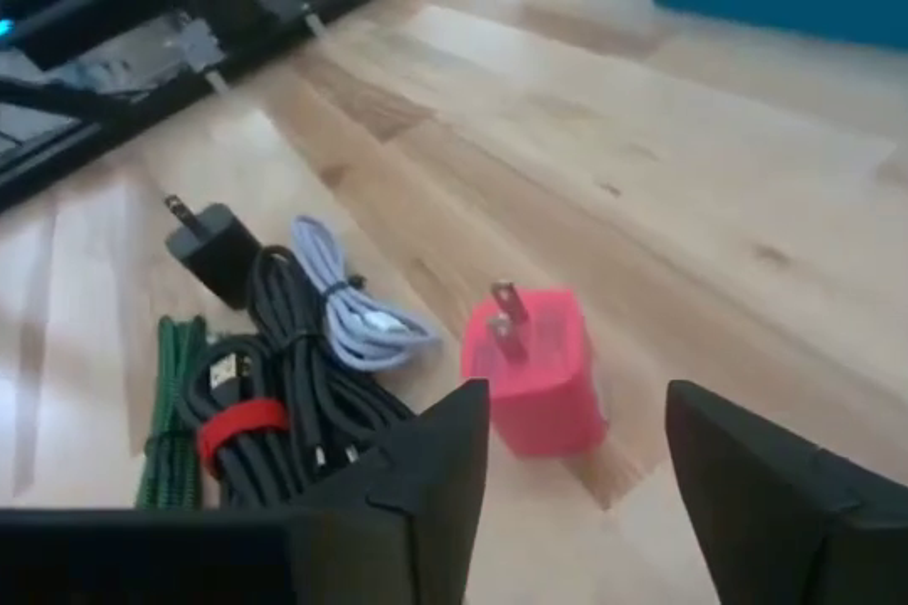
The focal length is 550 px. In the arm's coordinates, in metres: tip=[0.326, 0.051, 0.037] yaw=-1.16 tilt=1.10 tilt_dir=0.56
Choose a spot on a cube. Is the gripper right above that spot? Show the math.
Cube: pixel (530, 373)
Where the gripper would land: (626, 503)
Error right in the image ≈ -0.017 m
Error up in the image ≈ 0.023 m
Image right, in the arm's axes = (cos(yaw), sin(yaw)) = (cos(-1.16), sin(-1.16)) = (0.399, -0.917)
Image up, in the arm's axes = (-sin(yaw), cos(yaw)) = (0.917, 0.399)
Move = error right × image right + error up × image up = -0.017 × (0.399, -0.917) + 0.023 × (0.917, 0.399) = (0.014, 0.025) m
Target = tip + move = (0.326, 0.051) + (0.014, 0.025) = (0.340, 0.076) m
Distance to move = √(0.014² + 0.025²) = 0.029 m
Lined up (within 0.02 m)? 0.029 ≥ 0.02, so no
